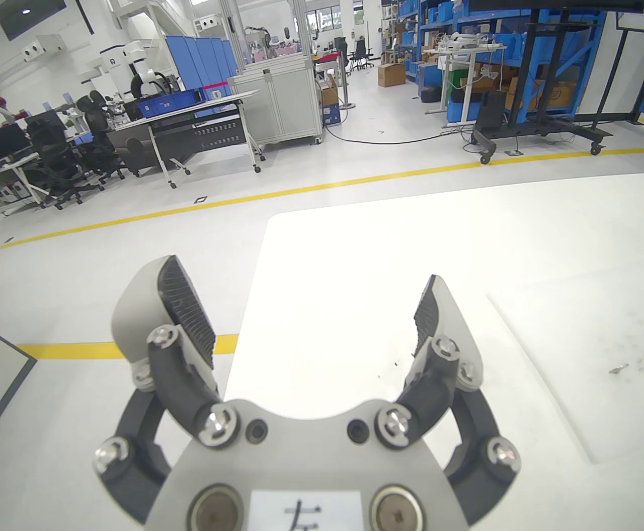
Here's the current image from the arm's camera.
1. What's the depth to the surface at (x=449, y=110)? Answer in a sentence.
The camera is 2.69 m from the surface at (x=449, y=110).
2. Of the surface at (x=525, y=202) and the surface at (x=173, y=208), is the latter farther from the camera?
yes
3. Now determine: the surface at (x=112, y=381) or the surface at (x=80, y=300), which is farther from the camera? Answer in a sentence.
The surface at (x=80, y=300) is deeper.
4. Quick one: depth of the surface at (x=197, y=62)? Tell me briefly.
Approximately 5.65 m.
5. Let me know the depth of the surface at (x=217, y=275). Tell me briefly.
1.56 m, roughly.
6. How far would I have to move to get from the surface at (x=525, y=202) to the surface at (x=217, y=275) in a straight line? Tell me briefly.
Close to 1.53 m.
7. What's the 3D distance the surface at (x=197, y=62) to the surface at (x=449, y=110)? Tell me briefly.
roughly 6.24 m
